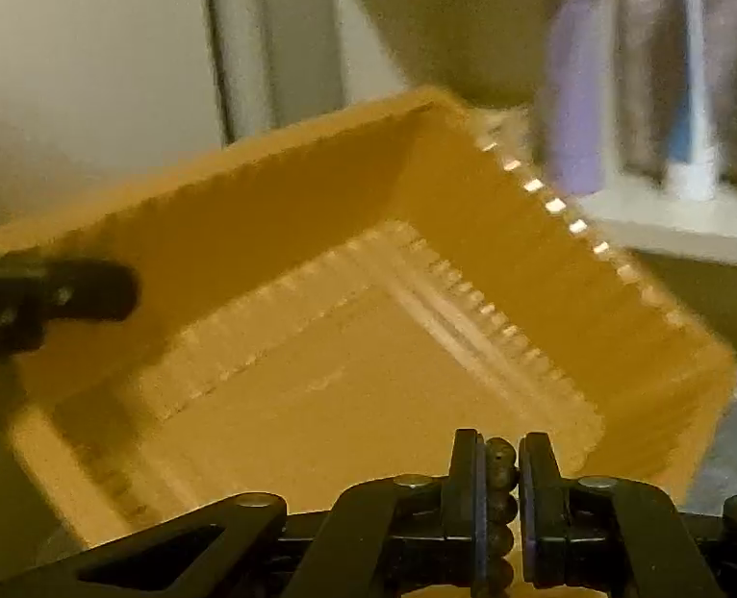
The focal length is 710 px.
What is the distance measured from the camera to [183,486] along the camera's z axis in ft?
0.80

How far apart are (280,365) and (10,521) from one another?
305 mm

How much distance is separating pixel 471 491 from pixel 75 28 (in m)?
0.45

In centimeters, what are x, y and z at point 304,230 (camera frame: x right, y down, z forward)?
(-2.9, -3.0, 31.6)

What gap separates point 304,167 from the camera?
0.29 metres

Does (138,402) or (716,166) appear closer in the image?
(138,402)

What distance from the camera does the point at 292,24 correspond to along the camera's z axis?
0.54 metres

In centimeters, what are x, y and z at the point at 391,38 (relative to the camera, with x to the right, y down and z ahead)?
(1.0, -15.6, 41.1)

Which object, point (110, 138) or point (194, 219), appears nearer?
point (194, 219)

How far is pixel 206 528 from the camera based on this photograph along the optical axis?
3.26 inches

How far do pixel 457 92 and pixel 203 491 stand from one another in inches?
12.82

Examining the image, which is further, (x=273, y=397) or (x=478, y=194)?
(x=478, y=194)

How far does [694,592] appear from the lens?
0.06 m

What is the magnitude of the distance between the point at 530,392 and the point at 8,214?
344 millimetres

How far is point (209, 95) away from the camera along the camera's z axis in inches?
20.97

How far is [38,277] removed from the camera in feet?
0.64

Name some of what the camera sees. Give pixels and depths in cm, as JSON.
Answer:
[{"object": "tray", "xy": [329, 306], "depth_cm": 32.2}]

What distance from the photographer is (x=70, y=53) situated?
1.434ft
